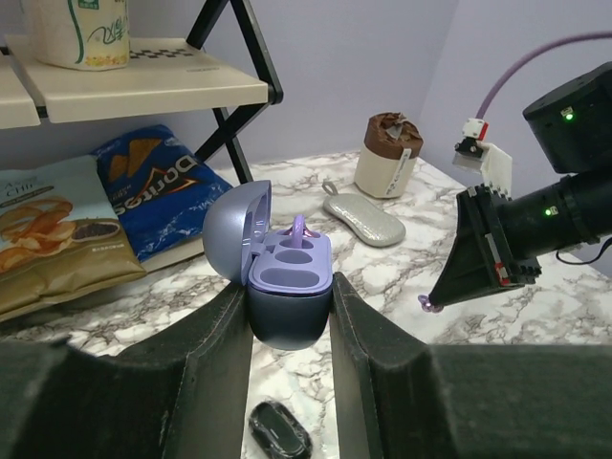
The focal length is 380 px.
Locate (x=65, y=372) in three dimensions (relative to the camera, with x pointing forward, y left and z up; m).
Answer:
(0.038, 0.025, -0.014)

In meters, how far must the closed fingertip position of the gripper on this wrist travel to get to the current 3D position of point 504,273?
0.251

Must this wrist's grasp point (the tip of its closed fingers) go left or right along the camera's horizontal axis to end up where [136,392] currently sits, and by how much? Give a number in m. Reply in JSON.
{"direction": "left", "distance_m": 0.016}

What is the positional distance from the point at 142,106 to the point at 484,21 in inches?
29.18

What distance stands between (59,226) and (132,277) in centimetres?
11.2

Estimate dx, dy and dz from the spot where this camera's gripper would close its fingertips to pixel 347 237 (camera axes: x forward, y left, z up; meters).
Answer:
(0.468, -0.070, 0.013)

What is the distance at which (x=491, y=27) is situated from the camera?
2.513 ft

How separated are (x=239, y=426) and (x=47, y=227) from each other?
43.6 cm

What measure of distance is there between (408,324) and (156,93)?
398mm

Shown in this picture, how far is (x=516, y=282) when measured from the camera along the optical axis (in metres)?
0.325

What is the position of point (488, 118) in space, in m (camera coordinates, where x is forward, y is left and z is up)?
(0.815, -0.394, 0.254)

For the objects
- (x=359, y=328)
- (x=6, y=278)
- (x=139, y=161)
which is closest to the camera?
(x=359, y=328)

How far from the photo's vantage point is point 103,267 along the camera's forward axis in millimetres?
408

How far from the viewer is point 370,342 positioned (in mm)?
79

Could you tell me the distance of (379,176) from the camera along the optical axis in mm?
702

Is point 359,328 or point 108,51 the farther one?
point 108,51

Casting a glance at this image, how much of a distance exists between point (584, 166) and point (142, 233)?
46.0 centimetres

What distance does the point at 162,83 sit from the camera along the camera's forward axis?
0.400 meters

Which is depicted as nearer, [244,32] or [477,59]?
[244,32]

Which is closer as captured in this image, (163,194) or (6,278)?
(6,278)

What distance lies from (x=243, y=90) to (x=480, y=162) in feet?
0.881

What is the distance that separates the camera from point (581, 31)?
63.8 cm

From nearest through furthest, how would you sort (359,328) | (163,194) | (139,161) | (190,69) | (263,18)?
(359,328)
(190,69)
(163,194)
(139,161)
(263,18)

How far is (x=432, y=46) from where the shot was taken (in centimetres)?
85.3

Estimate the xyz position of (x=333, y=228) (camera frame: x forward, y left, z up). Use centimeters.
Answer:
(63.5, -4.2, 1.0)

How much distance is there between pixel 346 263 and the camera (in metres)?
0.565

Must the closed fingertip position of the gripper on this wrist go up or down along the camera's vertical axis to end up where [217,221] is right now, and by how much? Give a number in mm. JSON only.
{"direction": "up", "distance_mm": 23}
